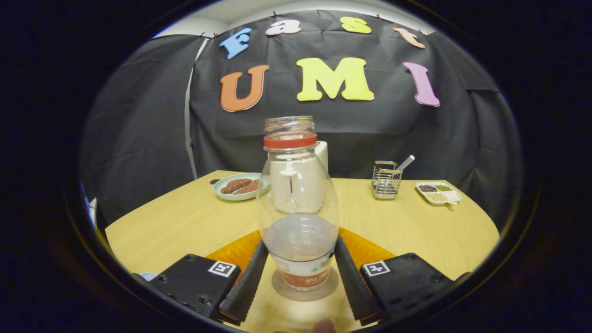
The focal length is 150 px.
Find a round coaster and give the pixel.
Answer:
[281, 289]

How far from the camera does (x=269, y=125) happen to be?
8.8 cm

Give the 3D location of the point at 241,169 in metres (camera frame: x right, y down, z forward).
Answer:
(-0.324, -0.014, 0.786)

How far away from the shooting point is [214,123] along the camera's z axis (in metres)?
0.767

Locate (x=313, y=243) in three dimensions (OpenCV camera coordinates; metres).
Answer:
(0.008, 0.057, 0.094)

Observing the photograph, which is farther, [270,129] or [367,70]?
[367,70]

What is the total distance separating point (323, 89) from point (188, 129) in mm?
928

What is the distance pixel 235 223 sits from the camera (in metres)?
0.302

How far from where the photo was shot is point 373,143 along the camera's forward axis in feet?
1.846

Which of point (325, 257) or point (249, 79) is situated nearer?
point (325, 257)

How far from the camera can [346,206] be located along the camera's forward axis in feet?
1.179

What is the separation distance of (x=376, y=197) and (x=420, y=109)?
0.517 meters

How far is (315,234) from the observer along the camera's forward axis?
0.306 feet

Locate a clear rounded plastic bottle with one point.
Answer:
(299, 208)

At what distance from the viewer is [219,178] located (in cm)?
62.6

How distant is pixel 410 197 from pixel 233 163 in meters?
0.839

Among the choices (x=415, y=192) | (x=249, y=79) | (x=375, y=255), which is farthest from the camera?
(x=249, y=79)

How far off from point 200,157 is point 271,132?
101.7 cm

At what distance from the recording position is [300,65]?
566 millimetres
